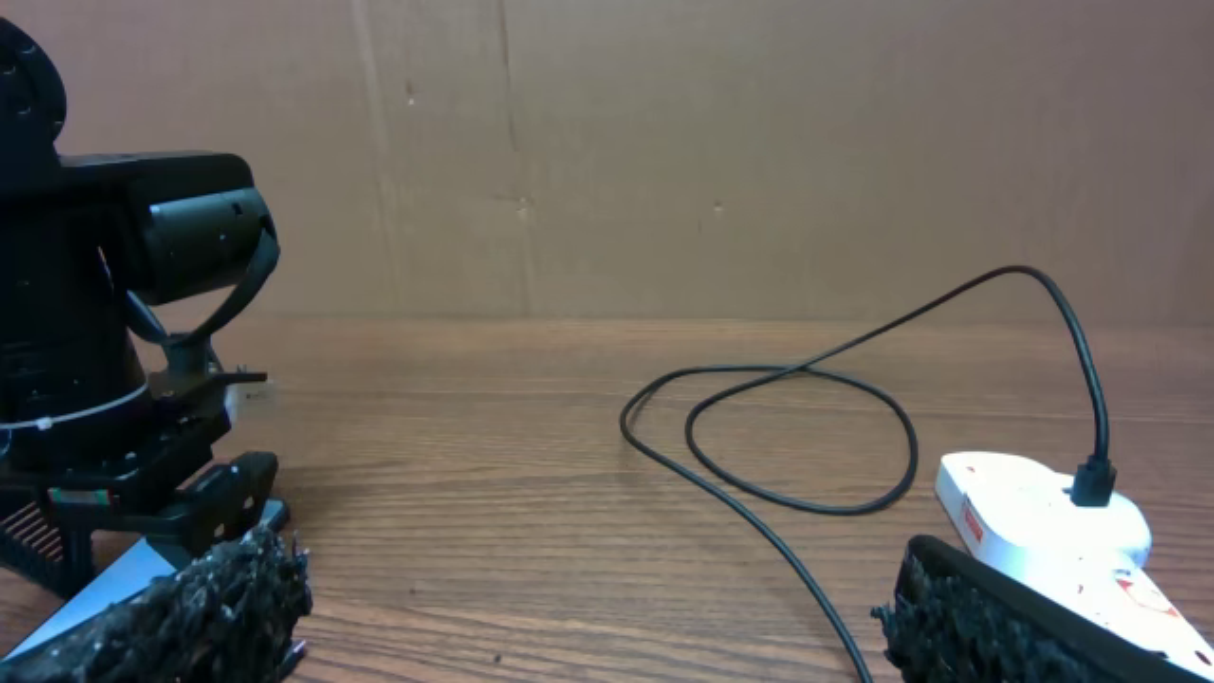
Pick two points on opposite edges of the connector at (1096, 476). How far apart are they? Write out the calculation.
Physical size: about 2.3 cm
Edges: (1087, 505), (1102, 460)
Apparent size = sqrt((1102 - 1087)^2 + (505 - 460)^2) = 47 px
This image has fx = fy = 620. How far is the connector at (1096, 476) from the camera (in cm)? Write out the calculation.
Depth = focal length * physical size / apparent size = 620 * 2.3 / 47 = 30.3 cm
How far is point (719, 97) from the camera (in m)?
0.537
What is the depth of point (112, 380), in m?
0.277
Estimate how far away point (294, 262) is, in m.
0.662
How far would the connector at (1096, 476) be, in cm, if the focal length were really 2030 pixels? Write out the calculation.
Depth = focal length * physical size / apparent size = 2030 * 2.3 / 47 = 99.3 cm
